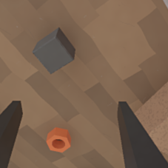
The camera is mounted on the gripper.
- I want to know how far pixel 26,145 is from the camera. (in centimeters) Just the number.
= 36.7
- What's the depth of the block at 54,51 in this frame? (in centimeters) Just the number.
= 24.7
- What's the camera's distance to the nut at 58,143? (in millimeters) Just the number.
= 354
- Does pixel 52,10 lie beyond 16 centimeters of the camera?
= Yep.
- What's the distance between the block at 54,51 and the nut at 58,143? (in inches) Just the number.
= 6.6
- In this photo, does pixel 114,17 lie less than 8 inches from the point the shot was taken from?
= Nope.
